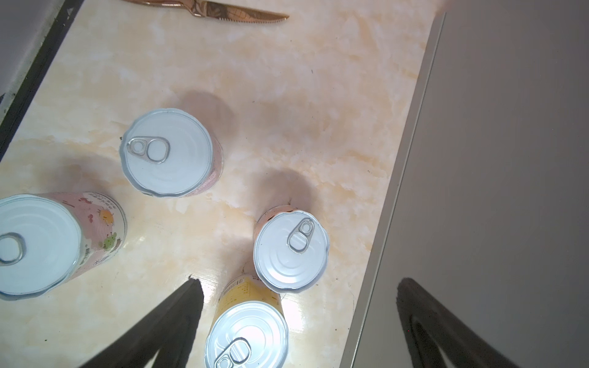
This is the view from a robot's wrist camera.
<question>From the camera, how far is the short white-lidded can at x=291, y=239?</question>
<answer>about 20.0 centimetres</answer>
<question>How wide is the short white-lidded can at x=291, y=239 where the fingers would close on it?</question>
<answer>about 7.3 centimetres</answer>
